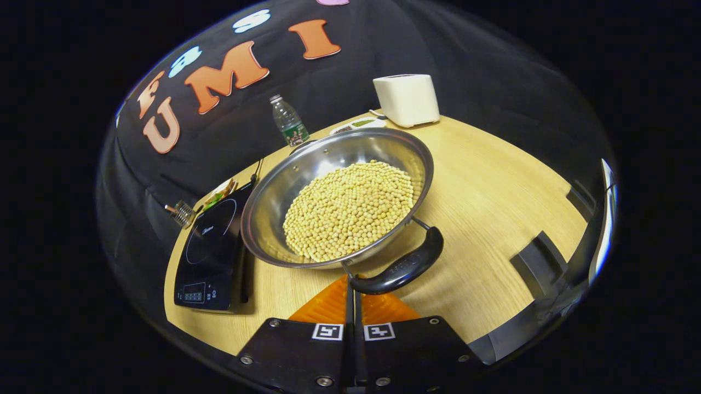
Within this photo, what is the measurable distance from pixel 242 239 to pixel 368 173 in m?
0.22

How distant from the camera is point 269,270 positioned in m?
0.20

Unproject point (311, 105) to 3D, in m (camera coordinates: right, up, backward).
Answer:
(-0.160, 0.441, -0.598)

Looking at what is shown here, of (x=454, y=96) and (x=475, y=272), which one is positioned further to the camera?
(x=454, y=96)

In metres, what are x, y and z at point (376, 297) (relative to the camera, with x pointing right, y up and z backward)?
(0.017, -0.073, -0.099)

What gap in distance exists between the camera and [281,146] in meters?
0.68

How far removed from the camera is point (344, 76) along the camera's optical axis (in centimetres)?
54.1

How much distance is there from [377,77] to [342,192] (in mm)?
680

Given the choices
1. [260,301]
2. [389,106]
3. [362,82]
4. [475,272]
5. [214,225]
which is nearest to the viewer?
[475,272]

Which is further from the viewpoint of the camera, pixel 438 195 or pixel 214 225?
pixel 214 225

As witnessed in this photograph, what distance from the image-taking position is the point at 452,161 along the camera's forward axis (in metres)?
0.25

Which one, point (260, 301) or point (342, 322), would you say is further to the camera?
point (260, 301)

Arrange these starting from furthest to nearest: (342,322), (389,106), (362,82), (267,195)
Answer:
1. (362,82)
2. (389,106)
3. (267,195)
4. (342,322)

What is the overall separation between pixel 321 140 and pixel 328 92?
48.5cm

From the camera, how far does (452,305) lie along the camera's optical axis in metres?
0.11

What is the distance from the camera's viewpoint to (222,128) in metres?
0.52

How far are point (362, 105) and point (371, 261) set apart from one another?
0.72 metres

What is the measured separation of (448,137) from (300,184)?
1.048 feet

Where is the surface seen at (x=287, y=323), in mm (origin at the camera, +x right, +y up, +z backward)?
(-32, -68, -62)

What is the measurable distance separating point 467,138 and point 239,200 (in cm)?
50.9

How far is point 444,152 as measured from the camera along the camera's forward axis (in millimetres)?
274

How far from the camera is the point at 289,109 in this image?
352mm

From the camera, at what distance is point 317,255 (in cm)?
18.4
